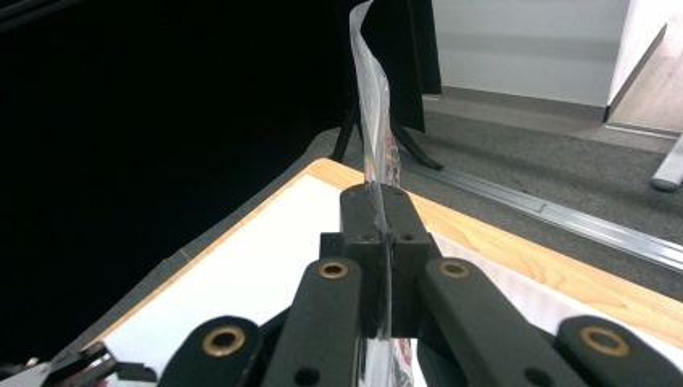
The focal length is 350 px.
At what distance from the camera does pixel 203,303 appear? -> 49.6 cm
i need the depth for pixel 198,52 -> 111.0 cm
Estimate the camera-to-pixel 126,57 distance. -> 97.2 cm
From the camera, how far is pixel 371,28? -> 139.3 cm
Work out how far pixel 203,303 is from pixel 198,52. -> 90.0 cm
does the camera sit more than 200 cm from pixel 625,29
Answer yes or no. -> no
